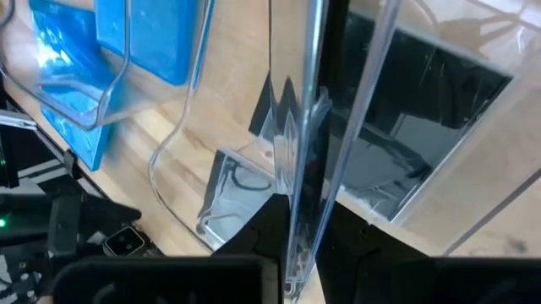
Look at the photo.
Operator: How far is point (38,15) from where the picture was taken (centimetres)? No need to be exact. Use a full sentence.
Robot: The distance from the camera to point (38,15) is 36 centimetres.
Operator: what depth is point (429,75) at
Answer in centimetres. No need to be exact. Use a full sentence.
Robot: From where the picture was taken, point (429,75) is about 18 centimetres away.
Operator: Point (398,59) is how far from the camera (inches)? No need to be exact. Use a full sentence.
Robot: Point (398,59) has a depth from the camera of 7 inches.
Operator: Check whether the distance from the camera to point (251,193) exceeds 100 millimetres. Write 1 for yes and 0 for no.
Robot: 1
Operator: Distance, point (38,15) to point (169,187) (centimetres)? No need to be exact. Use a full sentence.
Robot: From point (38,15) to point (169,187) it is 29 centimetres.
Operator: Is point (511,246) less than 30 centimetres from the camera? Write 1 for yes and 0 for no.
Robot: 1
